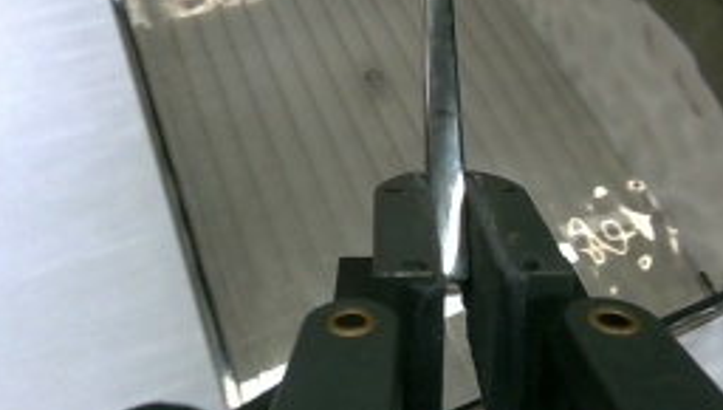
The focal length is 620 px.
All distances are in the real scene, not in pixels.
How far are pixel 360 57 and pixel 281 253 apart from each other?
3.45 inches

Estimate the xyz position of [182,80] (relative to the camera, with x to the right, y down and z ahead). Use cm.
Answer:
(-6.9, -4.8, 23.7)

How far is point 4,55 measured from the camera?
0.244m

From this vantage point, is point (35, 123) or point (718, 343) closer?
point (718, 343)

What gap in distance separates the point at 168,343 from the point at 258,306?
0.029 meters

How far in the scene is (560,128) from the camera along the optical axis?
0.753ft

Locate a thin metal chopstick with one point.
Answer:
(439,26)

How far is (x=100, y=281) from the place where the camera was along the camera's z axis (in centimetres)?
20.2

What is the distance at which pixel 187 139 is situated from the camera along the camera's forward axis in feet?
0.739

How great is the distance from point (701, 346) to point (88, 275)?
199 millimetres

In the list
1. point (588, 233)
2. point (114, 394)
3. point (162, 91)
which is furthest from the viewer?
point (162, 91)

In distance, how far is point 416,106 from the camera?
23.3cm

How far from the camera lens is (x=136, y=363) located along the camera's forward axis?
19.0 cm

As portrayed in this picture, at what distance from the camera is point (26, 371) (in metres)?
0.189

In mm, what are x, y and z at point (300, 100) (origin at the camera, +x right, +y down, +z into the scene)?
(-23, -40, 234)

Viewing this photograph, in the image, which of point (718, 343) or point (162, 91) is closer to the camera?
point (718, 343)

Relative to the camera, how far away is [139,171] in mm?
221

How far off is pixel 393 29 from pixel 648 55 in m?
0.101
